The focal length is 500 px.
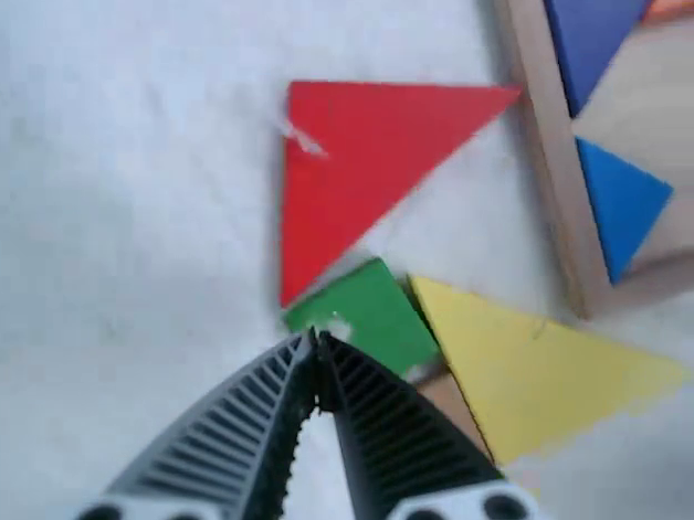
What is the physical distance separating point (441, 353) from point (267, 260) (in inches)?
2.41

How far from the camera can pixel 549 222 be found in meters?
0.153

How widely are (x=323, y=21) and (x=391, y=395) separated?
109 millimetres

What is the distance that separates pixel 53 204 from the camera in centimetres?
15.1

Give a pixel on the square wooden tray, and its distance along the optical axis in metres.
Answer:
(545,138), 0.143 metres

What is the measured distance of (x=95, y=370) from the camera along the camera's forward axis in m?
0.156

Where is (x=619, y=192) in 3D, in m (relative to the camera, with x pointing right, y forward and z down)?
(0.078, 0.144, -0.019)

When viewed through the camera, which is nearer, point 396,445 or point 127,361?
point 396,445

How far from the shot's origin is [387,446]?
8.9cm

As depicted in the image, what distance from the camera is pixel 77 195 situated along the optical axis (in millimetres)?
151

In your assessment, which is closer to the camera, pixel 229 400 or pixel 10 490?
pixel 229 400

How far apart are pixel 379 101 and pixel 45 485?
0.160 meters

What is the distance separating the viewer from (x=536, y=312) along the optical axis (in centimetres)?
15.6

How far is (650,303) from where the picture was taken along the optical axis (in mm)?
148

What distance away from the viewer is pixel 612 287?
147 mm

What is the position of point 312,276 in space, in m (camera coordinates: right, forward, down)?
(-0.010, 0.148, 0.005)

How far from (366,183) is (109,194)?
7.7 cm
